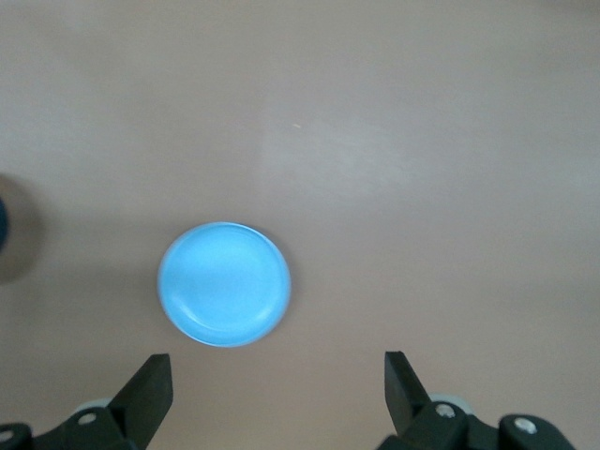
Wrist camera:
1. Depth estimate for point 354,152, please.
Roughly 22.6 in.
2. the camera and point 48,185 more than 11 in apart?
Yes.
3. Need depth of point 54,347 from the camera.
Roughly 22.7 in.
4. Depth to point 470,172, please.
Roughly 23.3 in.
5. What's the distance to point 65,399 from the camera position?
Roughly 23.1 in.
